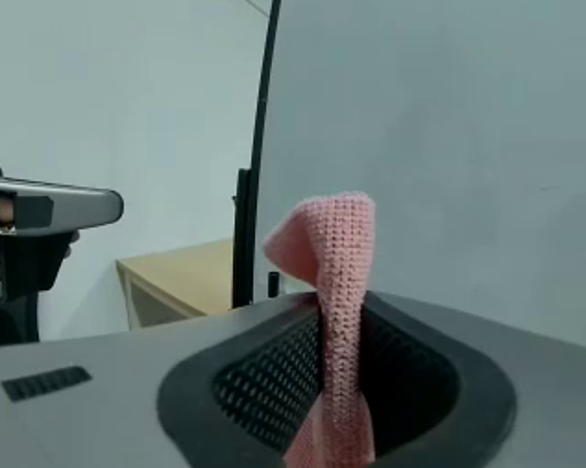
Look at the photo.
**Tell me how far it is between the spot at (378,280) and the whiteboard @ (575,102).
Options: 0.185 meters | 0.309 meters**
0.309 meters

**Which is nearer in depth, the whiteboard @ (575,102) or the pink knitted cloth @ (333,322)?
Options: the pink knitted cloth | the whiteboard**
the pink knitted cloth

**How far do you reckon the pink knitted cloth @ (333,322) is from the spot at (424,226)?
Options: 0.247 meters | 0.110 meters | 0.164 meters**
0.247 meters

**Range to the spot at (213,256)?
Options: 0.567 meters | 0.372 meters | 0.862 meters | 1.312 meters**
1.312 meters

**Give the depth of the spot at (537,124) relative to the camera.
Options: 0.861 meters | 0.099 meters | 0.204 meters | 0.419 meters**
0.204 meters

